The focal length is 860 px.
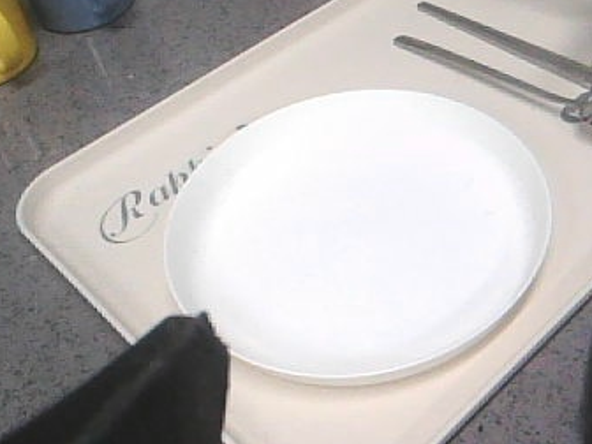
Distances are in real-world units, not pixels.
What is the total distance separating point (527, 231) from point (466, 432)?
102 millimetres

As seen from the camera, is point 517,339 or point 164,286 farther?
point 164,286

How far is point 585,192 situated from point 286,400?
0.592 feet

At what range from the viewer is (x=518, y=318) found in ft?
1.236

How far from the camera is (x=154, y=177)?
48.6cm

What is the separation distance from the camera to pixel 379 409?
360 millimetres

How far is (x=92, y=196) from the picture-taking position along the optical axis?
19.03 inches

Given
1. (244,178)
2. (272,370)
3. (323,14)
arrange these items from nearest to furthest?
(272,370)
(244,178)
(323,14)

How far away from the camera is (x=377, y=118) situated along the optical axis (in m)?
0.469

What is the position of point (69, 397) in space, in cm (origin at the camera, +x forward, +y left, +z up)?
(9.7, 2.4, -1.8)

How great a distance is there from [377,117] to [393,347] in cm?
14.7

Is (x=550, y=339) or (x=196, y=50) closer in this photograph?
(x=550, y=339)

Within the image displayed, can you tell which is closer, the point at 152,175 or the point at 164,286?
the point at 164,286

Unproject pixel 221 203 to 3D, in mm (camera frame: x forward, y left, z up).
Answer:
(451, 38, 10)

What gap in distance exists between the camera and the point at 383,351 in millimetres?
374

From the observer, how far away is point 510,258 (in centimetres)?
39.3

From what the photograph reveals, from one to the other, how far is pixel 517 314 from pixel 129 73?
0.304m

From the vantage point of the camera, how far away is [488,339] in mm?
372

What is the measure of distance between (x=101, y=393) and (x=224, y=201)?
1.171 feet

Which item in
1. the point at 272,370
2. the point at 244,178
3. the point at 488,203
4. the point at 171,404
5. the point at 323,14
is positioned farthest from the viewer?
the point at 323,14

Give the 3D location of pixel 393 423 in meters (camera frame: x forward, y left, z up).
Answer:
(0.354, -0.040, -0.082)

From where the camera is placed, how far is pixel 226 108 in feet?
1.695

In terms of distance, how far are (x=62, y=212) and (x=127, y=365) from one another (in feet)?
1.279
